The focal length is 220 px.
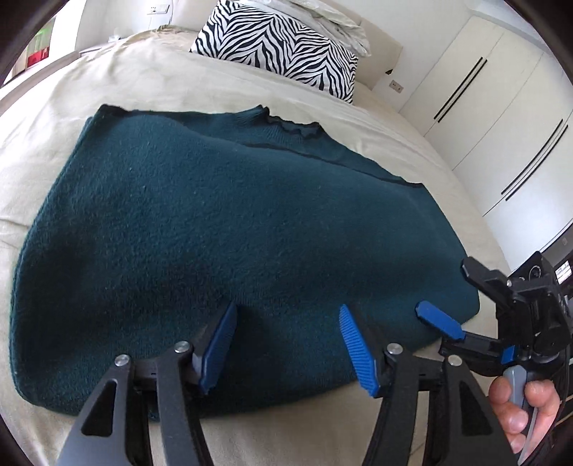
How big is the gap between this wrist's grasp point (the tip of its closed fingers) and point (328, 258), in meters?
0.041

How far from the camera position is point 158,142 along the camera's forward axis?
0.129m

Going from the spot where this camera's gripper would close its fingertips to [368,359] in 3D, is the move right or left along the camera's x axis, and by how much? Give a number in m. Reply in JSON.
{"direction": "right", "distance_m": 0.030}

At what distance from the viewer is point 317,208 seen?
157 millimetres

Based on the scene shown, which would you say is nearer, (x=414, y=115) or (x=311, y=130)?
(x=311, y=130)

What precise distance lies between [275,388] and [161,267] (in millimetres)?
86

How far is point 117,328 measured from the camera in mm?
81

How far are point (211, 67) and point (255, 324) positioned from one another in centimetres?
52.3

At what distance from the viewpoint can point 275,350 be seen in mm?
108

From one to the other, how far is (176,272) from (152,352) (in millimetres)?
44

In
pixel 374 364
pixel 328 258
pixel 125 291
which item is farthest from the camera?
pixel 328 258

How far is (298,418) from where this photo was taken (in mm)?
92

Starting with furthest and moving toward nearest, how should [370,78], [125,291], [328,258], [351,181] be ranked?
[370,78] > [351,181] > [328,258] > [125,291]

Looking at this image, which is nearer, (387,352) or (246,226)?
(387,352)

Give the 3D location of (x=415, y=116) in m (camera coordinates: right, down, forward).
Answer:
(1.315, -1.346, 1.668)

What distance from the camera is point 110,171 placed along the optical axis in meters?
0.109

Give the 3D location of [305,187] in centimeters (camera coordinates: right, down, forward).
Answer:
(1.4, -4.6, 16.1)

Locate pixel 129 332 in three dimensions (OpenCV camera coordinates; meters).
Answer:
(-0.079, 0.042, 0.083)

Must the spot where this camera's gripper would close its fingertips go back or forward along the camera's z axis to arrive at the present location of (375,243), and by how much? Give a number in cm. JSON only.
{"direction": "forward", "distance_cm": 4.1}

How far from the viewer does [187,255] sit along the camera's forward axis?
110 mm

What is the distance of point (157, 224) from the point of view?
109 mm

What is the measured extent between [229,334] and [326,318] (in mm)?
62

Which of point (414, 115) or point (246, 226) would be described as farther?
point (414, 115)

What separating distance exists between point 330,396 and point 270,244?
0.098 m

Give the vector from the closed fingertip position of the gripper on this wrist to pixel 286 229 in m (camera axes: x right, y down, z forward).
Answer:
(0.000, -0.046, 0.007)

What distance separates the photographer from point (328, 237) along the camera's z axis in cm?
14.9

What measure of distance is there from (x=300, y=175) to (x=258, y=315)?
11.0cm
